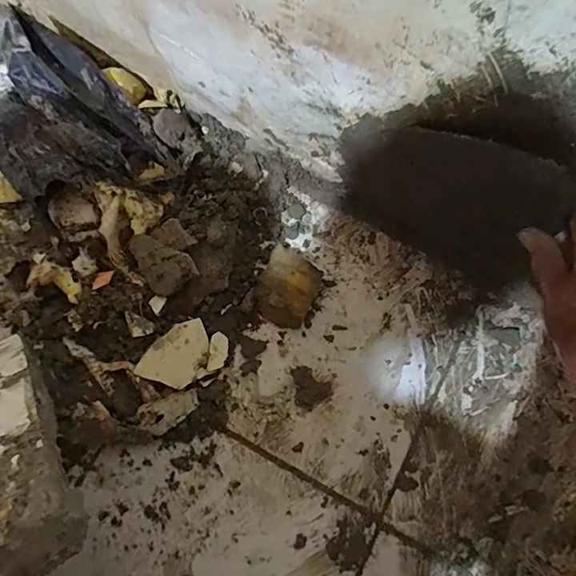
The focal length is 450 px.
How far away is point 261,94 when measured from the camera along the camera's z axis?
1.570ft

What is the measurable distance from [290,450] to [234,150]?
37.3 centimetres

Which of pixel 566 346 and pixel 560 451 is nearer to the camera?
pixel 566 346

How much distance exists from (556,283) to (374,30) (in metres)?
0.225

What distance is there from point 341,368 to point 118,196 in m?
0.316

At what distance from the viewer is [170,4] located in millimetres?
436

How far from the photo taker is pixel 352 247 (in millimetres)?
563

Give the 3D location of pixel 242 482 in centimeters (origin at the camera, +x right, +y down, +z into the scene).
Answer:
(-4.9, 20.9, 48.6)

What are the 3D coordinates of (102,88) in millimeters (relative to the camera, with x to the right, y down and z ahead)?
(-213, -228, 518)

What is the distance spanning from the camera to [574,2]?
250 millimetres

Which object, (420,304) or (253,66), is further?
(420,304)

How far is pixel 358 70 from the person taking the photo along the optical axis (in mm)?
375

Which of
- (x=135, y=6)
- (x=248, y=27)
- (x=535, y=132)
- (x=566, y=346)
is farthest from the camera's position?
(x=135, y=6)

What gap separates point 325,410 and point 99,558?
0.276 meters

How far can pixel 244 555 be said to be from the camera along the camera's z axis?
46.7 cm

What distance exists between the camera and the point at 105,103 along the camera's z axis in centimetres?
50.9

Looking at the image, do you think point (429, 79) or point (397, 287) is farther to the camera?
point (397, 287)

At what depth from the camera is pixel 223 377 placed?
50.9cm

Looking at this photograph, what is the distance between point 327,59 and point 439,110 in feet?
0.340

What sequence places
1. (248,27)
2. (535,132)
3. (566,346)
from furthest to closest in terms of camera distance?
(248,27)
(535,132)
(566,346)

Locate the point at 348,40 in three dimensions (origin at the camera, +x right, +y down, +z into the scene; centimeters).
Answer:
(4.8, -19.6, 35.7)

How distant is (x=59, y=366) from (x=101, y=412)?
0.074 m

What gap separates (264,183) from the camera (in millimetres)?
580
